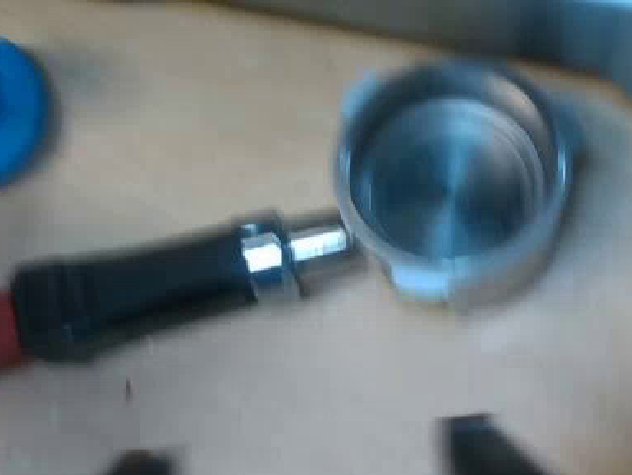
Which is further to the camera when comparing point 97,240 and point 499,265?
point 97,240

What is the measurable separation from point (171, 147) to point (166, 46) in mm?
35

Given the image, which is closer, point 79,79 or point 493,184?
point 493,184

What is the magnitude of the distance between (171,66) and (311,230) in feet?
0.27

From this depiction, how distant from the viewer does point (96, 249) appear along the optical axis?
0.32m

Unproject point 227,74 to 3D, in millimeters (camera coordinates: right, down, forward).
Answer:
(-28, -52, 323)

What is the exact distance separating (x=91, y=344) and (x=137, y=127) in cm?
7.5

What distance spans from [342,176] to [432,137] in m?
0.03

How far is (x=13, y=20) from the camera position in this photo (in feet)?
1.14

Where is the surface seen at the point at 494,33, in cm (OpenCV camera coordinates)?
(4.7, -5.4, 27.1)

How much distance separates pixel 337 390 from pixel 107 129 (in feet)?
0.38

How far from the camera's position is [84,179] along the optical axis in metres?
0.33

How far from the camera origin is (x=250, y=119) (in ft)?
1.04

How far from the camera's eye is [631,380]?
27.2cm

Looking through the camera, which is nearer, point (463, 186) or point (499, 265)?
point (499, 265)

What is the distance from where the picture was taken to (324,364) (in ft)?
0.96

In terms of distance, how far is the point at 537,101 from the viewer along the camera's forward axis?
259mm

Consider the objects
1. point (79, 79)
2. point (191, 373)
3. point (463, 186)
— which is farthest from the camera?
point (79, 79)

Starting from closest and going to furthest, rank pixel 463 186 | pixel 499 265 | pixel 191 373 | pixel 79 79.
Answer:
pixel 499 265
pixel 463 186
pixel 191 373
pixel 79 79

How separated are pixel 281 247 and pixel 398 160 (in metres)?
0.04

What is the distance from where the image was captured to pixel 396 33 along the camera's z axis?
0.31 meters

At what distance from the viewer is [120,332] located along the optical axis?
0.954 ft

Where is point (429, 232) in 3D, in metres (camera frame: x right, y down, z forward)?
(0.030, -0.001, 0.269)
